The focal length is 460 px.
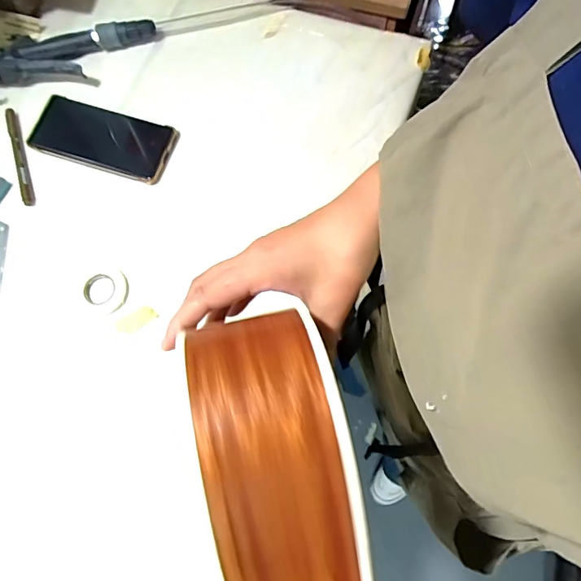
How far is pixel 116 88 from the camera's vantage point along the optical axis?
58.3 cm

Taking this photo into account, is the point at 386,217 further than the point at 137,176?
No

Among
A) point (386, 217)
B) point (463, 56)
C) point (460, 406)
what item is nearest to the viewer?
point (460, 406)

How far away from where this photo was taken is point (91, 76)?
58.8 cm

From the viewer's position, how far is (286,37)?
0.597 m

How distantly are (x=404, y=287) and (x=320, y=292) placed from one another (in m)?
0.048

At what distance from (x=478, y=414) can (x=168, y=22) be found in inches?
23.51

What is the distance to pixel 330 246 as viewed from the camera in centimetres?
27.0

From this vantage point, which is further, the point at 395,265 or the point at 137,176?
the point at 137,176

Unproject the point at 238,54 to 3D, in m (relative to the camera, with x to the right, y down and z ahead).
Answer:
(-0.065, -0.298, 0.587)

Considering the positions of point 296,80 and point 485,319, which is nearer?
point 485,319

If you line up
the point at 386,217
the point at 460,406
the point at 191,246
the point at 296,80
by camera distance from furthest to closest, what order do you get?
the point at 296,80 → the point at 191,246 → the point at 386,217 → the point at 460,406

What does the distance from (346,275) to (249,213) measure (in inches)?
11.87

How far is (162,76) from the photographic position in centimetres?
57.9

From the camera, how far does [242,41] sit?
0.594 metres

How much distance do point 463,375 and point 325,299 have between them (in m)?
0.085

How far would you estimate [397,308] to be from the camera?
10.91 inches

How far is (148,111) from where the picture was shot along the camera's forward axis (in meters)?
0.565

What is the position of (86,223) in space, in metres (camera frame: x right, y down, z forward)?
(-0.231, -0.076, 0.527)

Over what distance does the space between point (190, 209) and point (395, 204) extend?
0.337 meters

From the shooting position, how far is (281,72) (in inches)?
22.78

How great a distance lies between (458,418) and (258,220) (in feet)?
1.199

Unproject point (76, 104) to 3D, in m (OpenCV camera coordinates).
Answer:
(-0.260, -0.227, 0.566)
